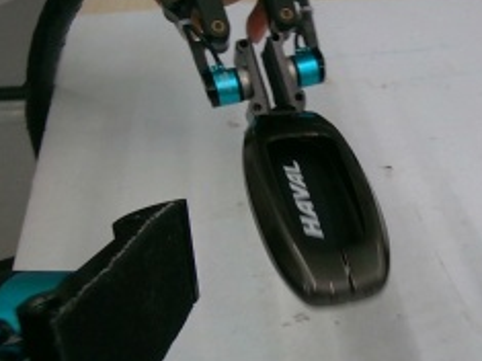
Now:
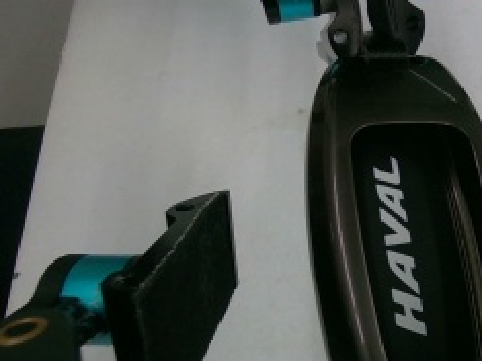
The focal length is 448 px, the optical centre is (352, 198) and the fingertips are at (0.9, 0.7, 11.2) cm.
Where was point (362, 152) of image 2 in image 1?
[275, 158]
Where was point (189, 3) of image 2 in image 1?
[141, 133]
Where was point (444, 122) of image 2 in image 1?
[319, 133]
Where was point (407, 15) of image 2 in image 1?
[295, 93]
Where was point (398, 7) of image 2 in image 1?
[289, 89]
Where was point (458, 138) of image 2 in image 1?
[330, 147]
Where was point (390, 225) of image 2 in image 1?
[296, 189]
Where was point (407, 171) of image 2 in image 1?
[304, 167]
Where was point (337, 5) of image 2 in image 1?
[253, 92]
